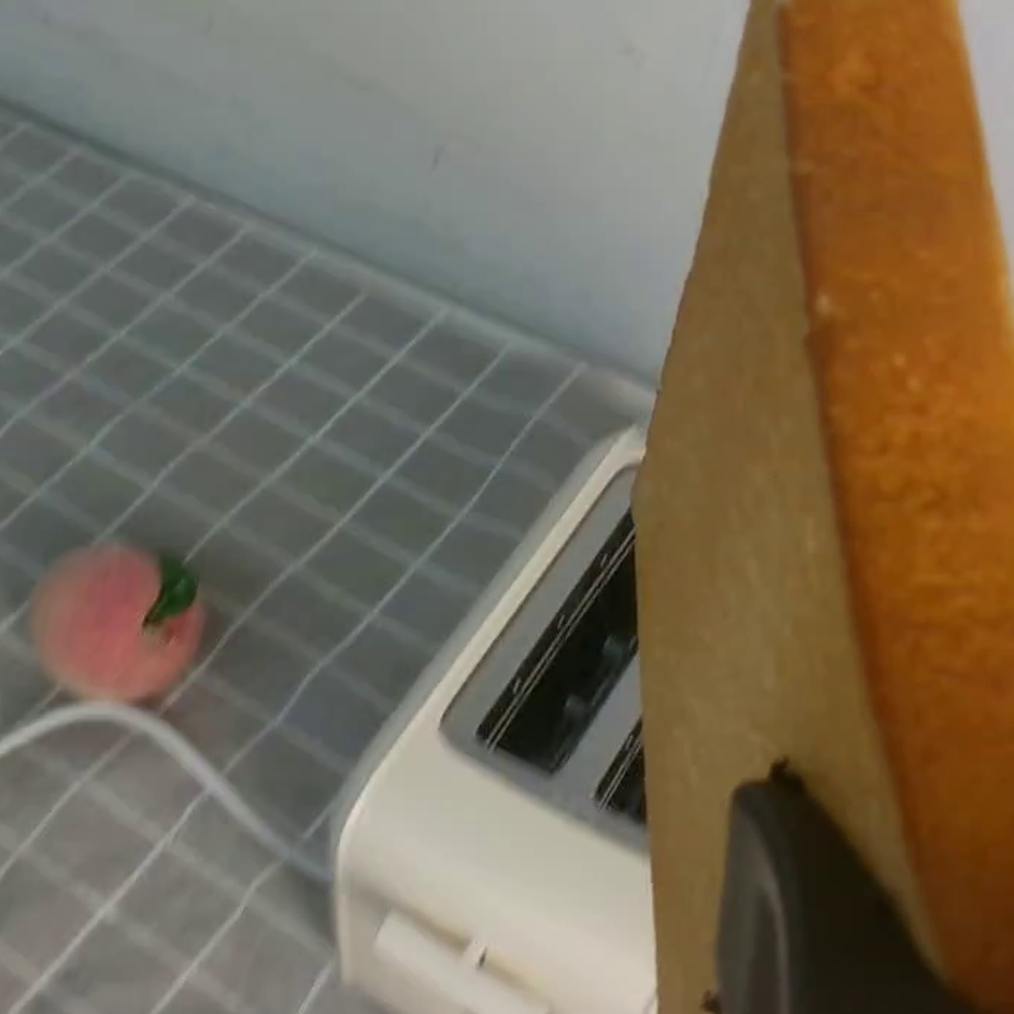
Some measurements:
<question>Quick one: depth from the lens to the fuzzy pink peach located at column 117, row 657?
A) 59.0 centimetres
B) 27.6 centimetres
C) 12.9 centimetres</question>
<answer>A</answer>
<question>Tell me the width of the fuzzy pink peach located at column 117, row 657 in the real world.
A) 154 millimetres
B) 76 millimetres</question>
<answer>B</answer>
